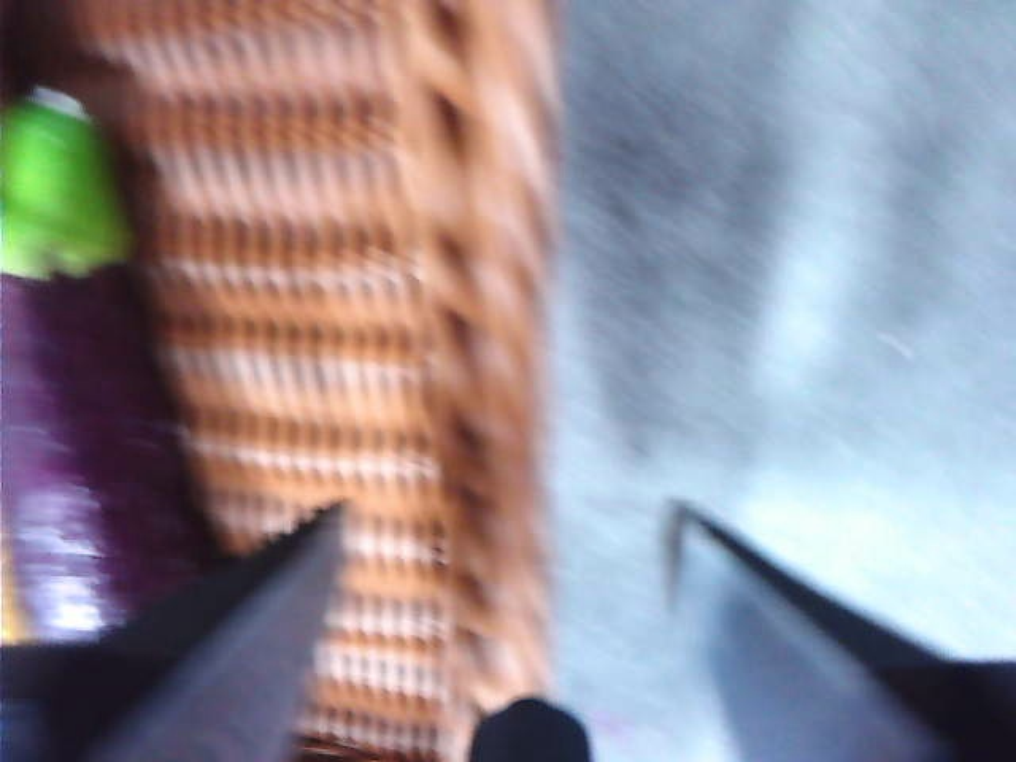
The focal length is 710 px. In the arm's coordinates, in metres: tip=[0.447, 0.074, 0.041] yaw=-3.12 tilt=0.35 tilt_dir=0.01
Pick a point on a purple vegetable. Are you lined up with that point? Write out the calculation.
Purple vegetable: at (81, 413)
Spot straight below the gripper: (562, 453)
Error right in the picture ≈ -0.084 m
Error up in the picture ≈ 0.016 m
Picture right, in the arm's axes = (cos(yaw), sin(yaw)) = (cos(-3.12), sin(-3.12)) = (-1.000, -0.022)
Picture up, in the arm's axes = (-sin(yaw), cos(yaw)) = (0.022, -1.000)
Move = error right * picture right + error up * picture up = -0.084 * (-1.000, -0.022) + 0.016 * (0.022, -1.000) = (0.084, -0.014) m
Goal = tip + move = (0.447, 0.074) + (0.084, -0.014) = (0.531, 0.060) m
Length of the move = sqrt(0.084^2 + (-0.014)^2) = 0.085 m
Lined up (within 0.02 m)? 0.085 >= 0.02, so no
